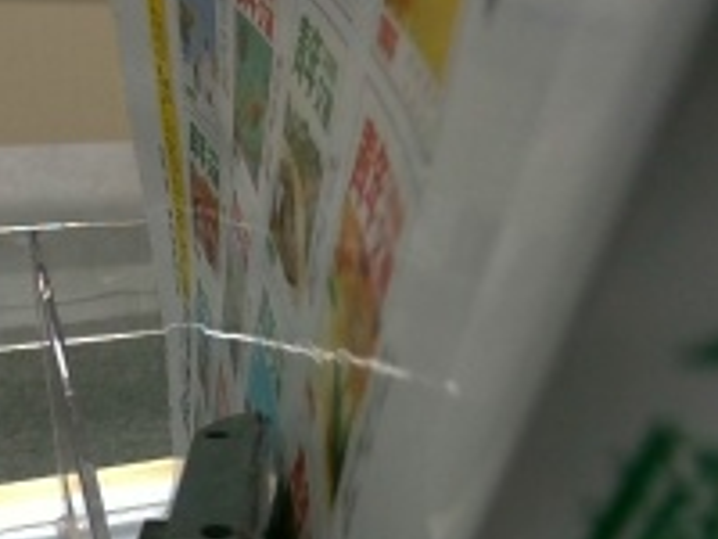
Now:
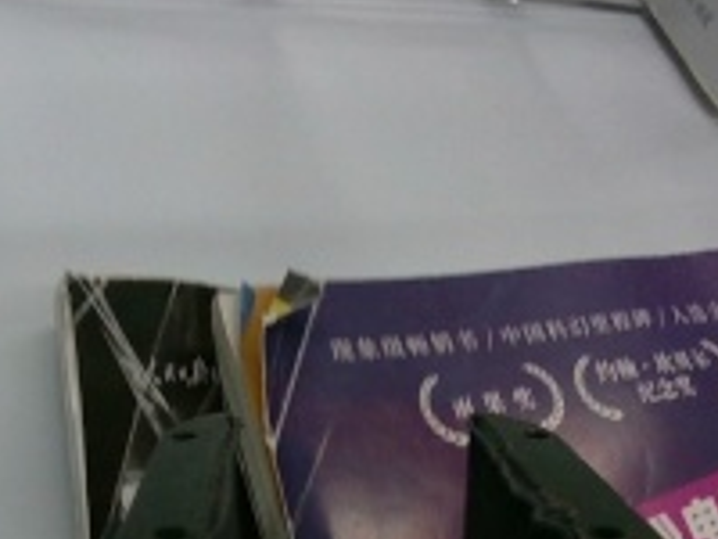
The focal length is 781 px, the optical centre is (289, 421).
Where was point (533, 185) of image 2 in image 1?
out of view
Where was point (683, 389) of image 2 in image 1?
out of view
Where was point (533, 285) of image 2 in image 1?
out of view
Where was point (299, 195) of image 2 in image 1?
out of view
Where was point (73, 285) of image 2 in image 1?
out of view
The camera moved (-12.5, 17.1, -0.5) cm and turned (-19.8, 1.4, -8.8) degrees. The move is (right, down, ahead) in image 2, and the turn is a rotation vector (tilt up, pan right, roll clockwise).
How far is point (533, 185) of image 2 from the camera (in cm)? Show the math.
Match in image 1: out of view, so can't triangulate
Depth ~ 20.6 cm
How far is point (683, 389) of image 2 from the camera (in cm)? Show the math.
Match in image 1: out of view, so can't triangulate
Depth ~ 15.7 cm
